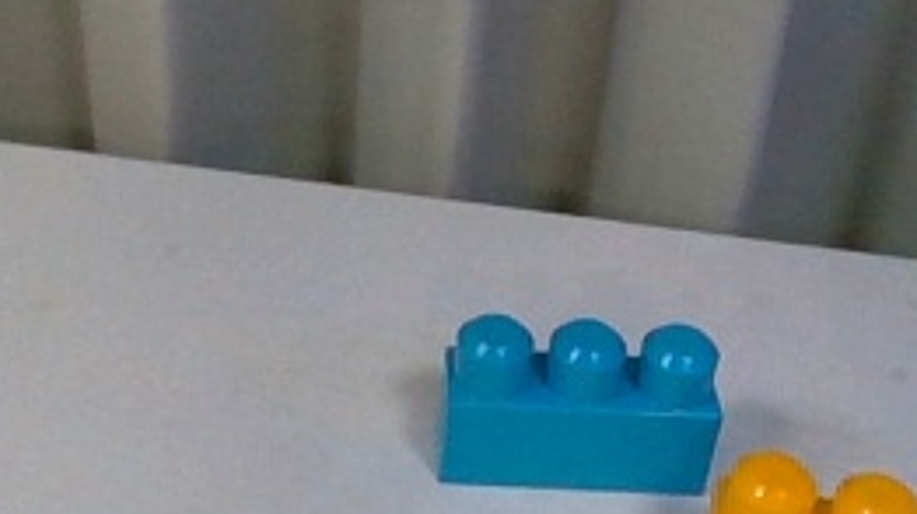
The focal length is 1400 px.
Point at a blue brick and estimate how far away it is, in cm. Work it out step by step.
Location: (568, 417)
Edges: (448, 398), (720, 410)
Span in the image = √((720 − 448)² + (410 − 398)²) = 272 px
Actual span ≈ 9.5 cm
Distance from the camera = focal length × actual span / span in the image = 1400 × 9.5 / 272 = 48.9 cm
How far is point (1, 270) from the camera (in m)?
0.61
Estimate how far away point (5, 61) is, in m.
0.77
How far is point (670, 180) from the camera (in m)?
0.71
